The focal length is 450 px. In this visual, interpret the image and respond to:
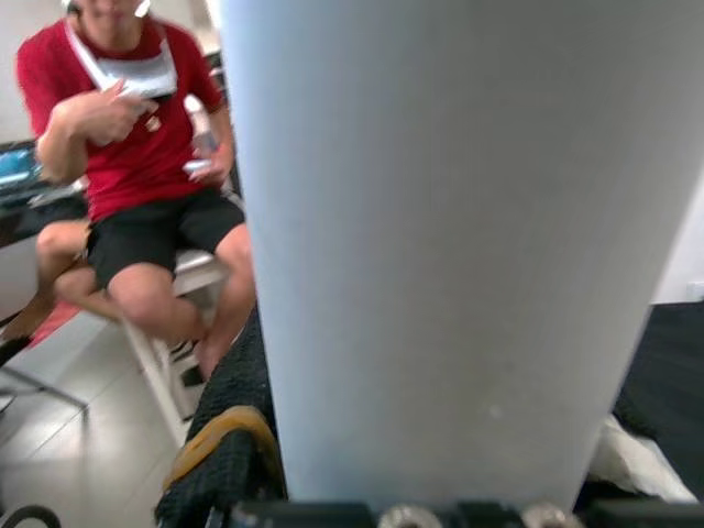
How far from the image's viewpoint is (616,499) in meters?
0.069

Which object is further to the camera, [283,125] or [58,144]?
[58,144]

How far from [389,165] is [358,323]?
20 mm

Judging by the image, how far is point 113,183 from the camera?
104.9 cm

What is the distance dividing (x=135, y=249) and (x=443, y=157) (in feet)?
3.426

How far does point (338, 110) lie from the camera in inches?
1.79

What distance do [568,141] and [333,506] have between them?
5.4cm

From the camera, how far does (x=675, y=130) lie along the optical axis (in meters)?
0.045

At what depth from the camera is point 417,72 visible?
0.042m

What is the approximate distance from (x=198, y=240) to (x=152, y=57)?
42.8 cm

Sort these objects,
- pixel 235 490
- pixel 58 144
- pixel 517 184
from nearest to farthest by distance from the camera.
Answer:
pixel 517 184 → pixel 235 490 → pixel 58 144

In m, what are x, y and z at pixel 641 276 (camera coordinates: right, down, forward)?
(0.035, 0.002, 0.054)

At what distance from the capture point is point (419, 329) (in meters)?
0.055

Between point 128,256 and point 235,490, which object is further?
point 128,256

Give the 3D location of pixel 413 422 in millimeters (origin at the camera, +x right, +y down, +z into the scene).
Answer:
(9, 23, 62)

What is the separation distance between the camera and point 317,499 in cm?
7.3

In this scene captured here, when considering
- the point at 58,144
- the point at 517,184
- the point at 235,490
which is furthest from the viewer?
the point at 58,144

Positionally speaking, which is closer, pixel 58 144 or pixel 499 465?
pixel 499 465

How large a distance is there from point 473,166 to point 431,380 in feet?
0.093

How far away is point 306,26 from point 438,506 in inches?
2.69

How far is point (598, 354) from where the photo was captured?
58 millimetres

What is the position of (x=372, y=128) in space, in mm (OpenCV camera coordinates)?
(2, -13, 45)

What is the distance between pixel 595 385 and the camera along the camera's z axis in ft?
0.198
